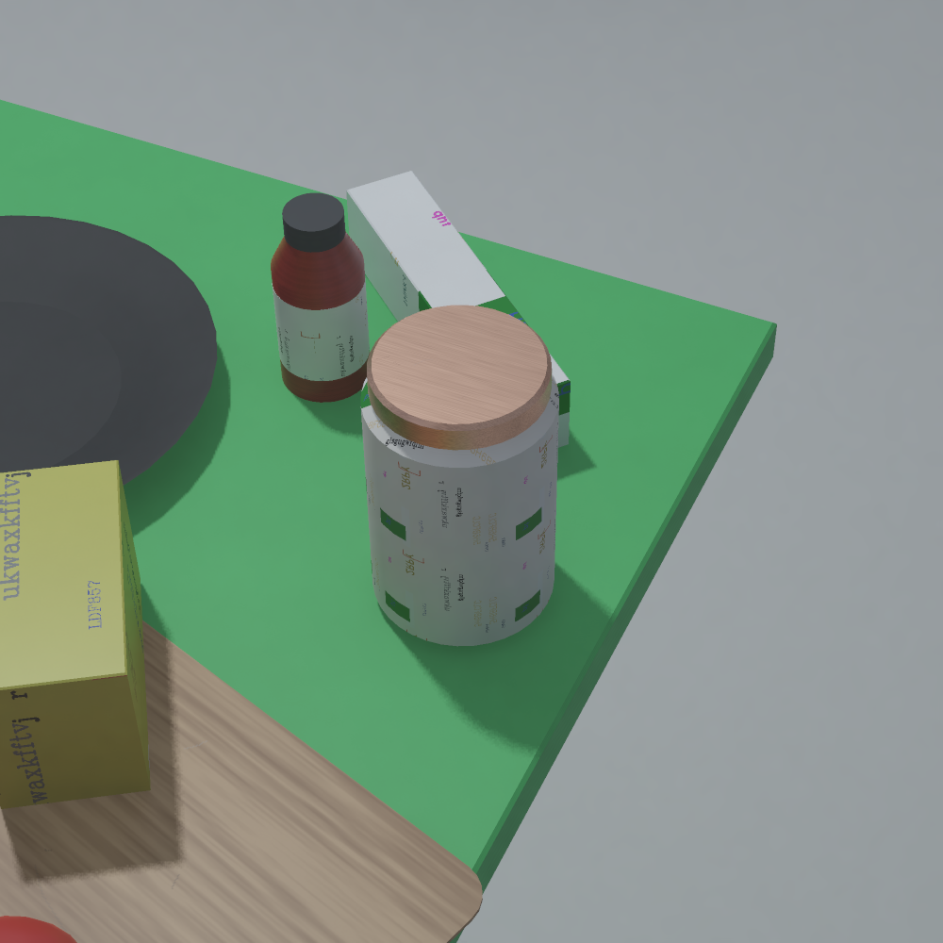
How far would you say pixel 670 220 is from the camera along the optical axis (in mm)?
2192

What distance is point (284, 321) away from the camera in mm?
1038

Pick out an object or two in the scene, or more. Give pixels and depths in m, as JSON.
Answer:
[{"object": "jar", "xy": [461, 473], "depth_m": 0.866}]

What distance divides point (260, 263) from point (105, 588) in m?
0.32

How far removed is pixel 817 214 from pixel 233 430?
1.26 meters

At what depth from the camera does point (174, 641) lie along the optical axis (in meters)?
0.96

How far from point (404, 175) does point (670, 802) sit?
71.9 cm

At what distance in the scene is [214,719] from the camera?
92.3 centimetres

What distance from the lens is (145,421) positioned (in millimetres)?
1039

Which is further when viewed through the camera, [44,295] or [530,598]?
[44,295]

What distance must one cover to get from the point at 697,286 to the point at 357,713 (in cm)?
125.8

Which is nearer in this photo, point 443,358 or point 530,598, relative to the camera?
point 443,358

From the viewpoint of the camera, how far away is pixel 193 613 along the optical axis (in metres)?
0.97

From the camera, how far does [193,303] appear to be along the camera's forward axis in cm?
108.8

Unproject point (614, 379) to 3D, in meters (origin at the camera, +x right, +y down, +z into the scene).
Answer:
(0.074, -0.048, 1.078)

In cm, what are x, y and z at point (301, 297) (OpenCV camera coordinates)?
(-8.3, -8.5, 101.9)

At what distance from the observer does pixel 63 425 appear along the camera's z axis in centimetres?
104.9
